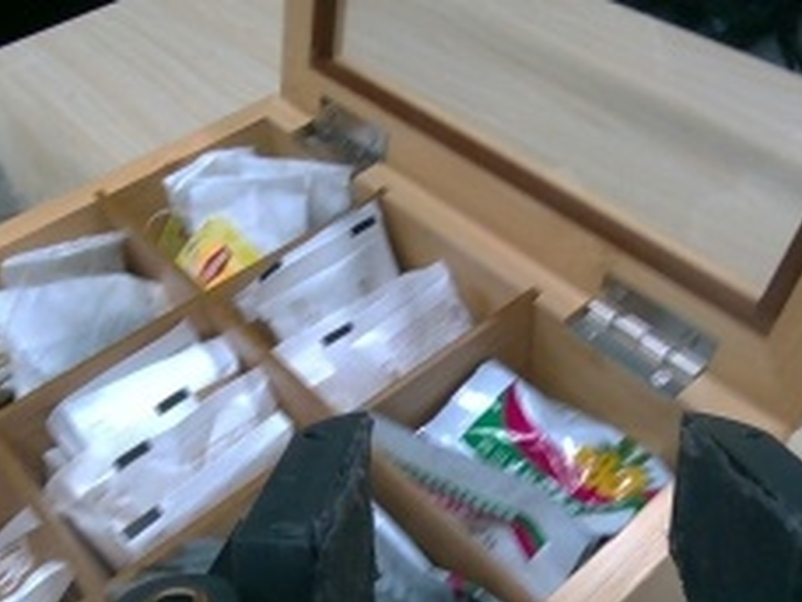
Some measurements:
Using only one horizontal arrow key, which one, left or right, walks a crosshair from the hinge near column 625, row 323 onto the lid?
Right.
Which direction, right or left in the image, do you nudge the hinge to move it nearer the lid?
Right.
